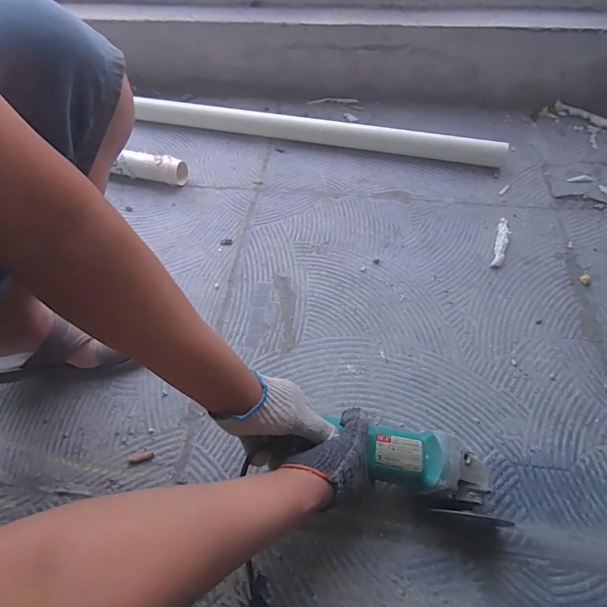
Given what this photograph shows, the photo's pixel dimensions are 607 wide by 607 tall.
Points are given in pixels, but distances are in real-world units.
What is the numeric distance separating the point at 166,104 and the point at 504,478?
1.008m

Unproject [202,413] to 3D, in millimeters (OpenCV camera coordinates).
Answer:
(-147, 160, 577)

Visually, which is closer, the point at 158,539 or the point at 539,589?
the point at 158,539

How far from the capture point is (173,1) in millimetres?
925

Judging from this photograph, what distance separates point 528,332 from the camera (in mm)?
621

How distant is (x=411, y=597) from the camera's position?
0.447 metres

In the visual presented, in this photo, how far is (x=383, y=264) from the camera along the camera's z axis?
71.0 cm

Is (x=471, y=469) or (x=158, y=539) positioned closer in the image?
(x=158, y=539)

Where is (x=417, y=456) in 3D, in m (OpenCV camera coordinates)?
(0.135, 0.180, 0.464)

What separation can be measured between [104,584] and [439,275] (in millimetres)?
620

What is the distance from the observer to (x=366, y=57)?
2.968 feet

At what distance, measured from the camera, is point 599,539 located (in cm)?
46.9

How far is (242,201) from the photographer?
0.819 meters

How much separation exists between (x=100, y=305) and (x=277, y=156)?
671 mm

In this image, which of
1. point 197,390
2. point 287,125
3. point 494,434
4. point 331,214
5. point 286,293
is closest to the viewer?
point 197,390

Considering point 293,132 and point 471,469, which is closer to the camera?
point 471,469

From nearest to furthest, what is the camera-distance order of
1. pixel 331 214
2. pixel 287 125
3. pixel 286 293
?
pixel 286 293 < pixel 331 214 < pixel 287 125

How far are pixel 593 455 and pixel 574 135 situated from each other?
2.302 ft

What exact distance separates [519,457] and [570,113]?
0.805 m

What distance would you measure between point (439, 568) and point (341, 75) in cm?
97.5

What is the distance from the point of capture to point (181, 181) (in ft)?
2.724

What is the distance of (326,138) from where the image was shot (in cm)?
87.9

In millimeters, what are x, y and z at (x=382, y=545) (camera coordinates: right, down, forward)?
(95, 292, 477)
